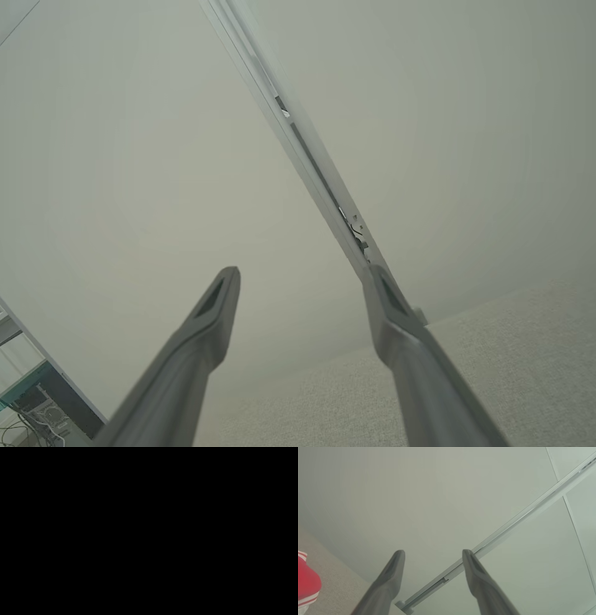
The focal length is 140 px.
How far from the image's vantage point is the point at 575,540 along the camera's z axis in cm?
85.1

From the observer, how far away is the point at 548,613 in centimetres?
93.7

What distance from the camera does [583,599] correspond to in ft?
3.219

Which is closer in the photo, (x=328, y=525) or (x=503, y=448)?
(x=328, y=525)

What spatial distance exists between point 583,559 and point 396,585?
1193 millimetres

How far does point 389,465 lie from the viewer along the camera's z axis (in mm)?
563

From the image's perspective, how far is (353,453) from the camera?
1.707ft

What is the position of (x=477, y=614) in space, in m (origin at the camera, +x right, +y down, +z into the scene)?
(0.185, 0.506, 0.846)

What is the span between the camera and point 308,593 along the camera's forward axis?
171 millimetres

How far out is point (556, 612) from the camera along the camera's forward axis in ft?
3.117

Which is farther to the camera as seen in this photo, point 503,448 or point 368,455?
point 503,448

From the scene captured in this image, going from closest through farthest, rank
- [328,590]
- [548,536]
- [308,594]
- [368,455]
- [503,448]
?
[308,594], [328,590], [368,455], [503,448], [548,536]

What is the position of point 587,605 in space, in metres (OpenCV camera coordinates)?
(1.004, 0.528, 1.007)

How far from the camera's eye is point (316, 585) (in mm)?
192

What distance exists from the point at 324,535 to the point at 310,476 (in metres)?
0.225

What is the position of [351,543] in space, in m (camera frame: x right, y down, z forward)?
(-0.411, 0.051, 0.582)

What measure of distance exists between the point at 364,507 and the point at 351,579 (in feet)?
1.073

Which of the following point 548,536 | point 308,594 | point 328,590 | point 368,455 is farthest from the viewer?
point 548,536

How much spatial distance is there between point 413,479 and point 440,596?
1.982ft

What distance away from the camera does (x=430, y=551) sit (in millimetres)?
687

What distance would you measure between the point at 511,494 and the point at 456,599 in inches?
24.19

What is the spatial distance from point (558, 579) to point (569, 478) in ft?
1.882

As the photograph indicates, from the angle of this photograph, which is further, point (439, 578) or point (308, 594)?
point (439, 578)
